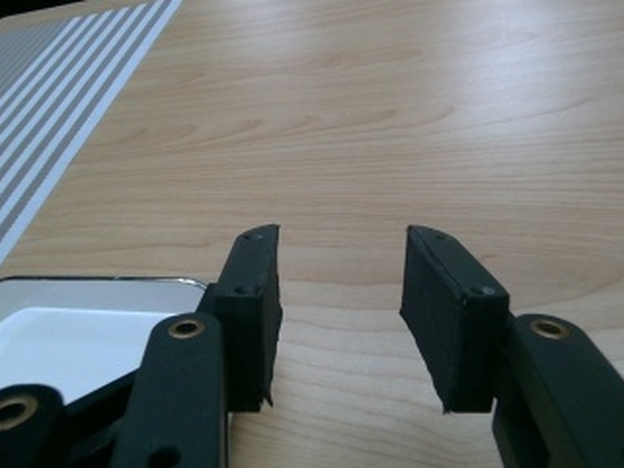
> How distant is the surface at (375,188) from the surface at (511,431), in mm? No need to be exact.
I'd say 158 mm.
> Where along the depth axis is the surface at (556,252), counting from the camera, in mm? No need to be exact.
It's 173 mm away.
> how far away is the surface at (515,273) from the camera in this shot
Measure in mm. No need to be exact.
About 172 mm.
